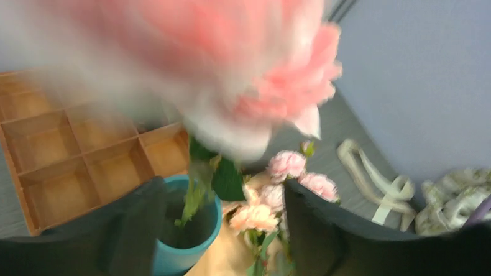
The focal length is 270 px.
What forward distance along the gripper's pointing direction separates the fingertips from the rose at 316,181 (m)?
About 0.157 metres, forward only.
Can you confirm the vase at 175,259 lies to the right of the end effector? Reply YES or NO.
NO
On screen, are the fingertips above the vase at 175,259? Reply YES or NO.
YES.
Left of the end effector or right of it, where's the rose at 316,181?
The rose at 316,181? right.
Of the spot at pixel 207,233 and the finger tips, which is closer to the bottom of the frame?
The spot at pixel 207,233 is nearer the bottom of the frame than the finger tips.
